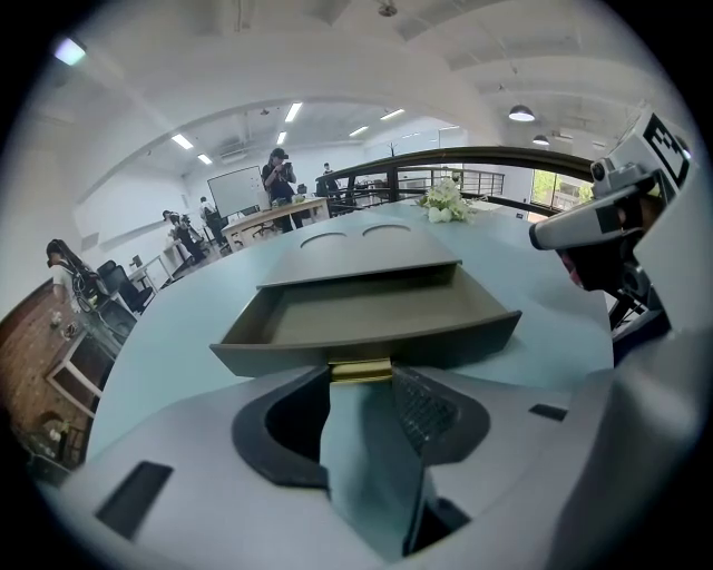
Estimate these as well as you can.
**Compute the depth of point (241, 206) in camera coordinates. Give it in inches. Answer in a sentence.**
The range from the camera to point (241, 206) is 119.0 inches.

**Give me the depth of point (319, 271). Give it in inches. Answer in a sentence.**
Measured from the camera, point (319, 271) is 7.2 inches away.

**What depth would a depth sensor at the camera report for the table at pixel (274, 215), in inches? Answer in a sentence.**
The depth of the table at pixel (274, 215) is 64.6 inches.

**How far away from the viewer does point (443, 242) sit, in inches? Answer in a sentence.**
The camera is separated from point (443, 242) by 12.8 inches.

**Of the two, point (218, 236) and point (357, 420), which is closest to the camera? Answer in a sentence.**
Comparing how far point (218, 236) and point (357, 420) are from the camera, the nearer is point (357, 420).

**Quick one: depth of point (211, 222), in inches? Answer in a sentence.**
The camera is separated from point (211, 222) by 111.8 inches.

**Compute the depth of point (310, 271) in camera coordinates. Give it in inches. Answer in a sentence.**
Looking through the camera, point (310, 271) is about 7.4 inches away.

